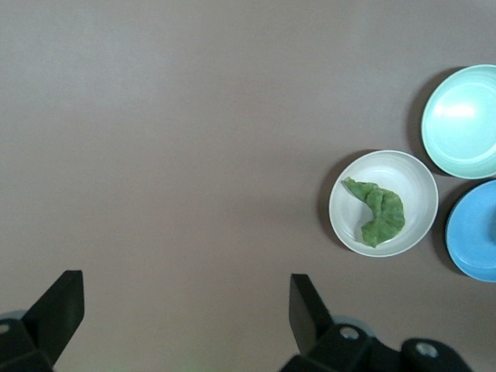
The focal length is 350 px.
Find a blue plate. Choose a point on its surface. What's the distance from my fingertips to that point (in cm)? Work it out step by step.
Where the fingertips would meet: at (187, 291), depth: about 16.4 cm
Blue plate: at (471, 235), depth: about 65.0 cm
Ahead = object depth - fingertip depth = 65.0 - 16.4 = 48.6 cm
Right of the fingertips: about 50.0 cm
Down from the fingertips: about 8.2 cm
Straight-line distance = sqrt(ahead^2 + right^2 + down^2) = sqrt(48.6^2 + 50.0^2 + 8.2^2) = 70.2 cm
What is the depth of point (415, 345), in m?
0.098
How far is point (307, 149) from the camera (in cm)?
63.3
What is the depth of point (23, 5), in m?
0.589
